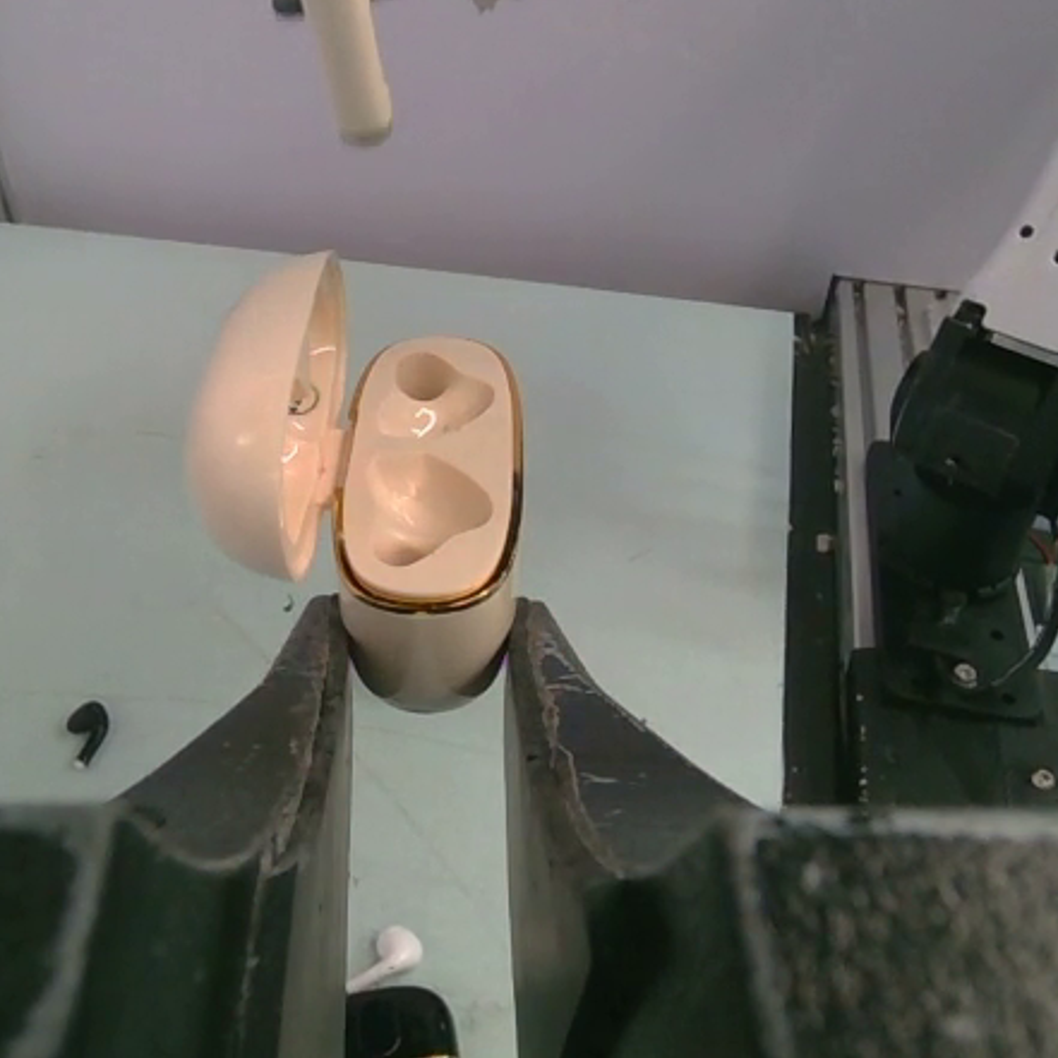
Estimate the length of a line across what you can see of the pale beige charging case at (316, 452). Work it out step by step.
Physical size ≈ 4.1 cm
Opposite edges: (203, 386), (512, 566)
Size in pixels = √((512 - 203)² + (566 - 386)²) = 358 px
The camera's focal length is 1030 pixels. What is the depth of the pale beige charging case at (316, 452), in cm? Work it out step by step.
Distance = focal length × physical size / size in pixels = 1030 × 4.1 / 358 = 11.8 cm
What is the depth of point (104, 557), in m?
0.567
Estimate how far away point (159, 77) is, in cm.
81.8
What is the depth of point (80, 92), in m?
0.844
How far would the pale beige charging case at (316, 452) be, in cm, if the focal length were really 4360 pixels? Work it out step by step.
Distance = focal length × physical size / size in pixels = 4360 × 4.1 / 358 = 49.9 cm
